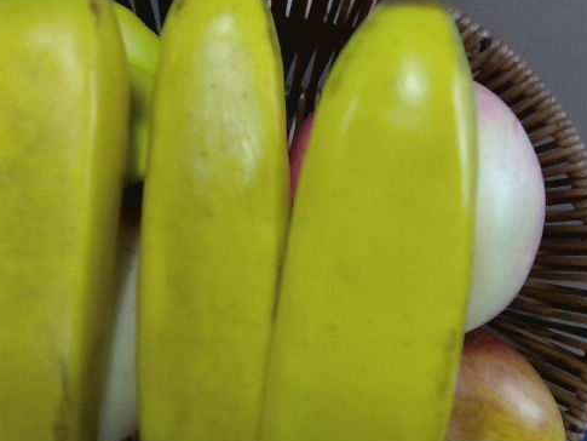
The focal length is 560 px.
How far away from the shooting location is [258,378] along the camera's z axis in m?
0.121

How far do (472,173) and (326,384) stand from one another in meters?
0.050

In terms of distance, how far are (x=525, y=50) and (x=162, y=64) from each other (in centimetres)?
15.6

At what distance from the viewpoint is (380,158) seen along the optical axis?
0.104 metres

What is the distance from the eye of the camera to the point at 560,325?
20.2 cm

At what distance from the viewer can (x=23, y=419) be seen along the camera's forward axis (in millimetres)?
122

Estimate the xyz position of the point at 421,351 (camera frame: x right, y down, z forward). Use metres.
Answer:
(0.025, 0.025, 0.107)

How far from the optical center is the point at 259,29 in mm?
122

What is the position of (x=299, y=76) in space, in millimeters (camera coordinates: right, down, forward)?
(2, -51, 201)

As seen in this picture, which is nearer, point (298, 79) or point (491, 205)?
point (491, 205)

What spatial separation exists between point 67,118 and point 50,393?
0.059 metres

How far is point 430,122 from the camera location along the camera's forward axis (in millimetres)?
103

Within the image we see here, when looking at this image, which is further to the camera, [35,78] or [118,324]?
[118,324]

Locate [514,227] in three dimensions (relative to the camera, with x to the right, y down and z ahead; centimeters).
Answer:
(5.6, 0.2, 13.9)

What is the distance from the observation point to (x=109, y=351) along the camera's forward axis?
13.6 centimetres

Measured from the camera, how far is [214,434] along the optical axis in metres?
0.124

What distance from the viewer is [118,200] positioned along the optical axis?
127 millimetres

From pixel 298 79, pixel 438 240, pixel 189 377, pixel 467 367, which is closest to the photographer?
pixel 438 240

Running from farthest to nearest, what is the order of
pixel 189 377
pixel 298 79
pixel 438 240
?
pixel 298 79
pixel 189 377
pixel 438 240

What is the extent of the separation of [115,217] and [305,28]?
0.096 metres

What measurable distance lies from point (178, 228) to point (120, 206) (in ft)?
0.060

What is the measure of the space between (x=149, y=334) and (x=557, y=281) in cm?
15.0
